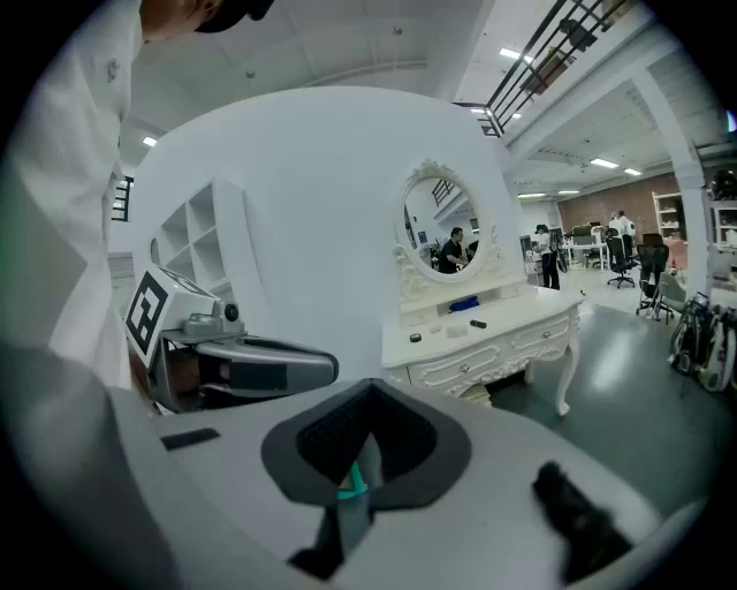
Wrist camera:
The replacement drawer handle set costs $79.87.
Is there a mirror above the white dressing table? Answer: Yes, a mirror stands above the white dressing table.
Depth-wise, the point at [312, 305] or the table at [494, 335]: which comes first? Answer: The table at [494, 335] is nearer.
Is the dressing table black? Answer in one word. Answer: No
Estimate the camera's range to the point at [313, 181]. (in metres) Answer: Around 0.914 metres.
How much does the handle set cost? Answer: The handle set costs $79.87.
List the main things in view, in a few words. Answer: Dressing table, mirror, shelf, gripper, office chairs, people, railing
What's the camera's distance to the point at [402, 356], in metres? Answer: About 0.615 metres from the camera.
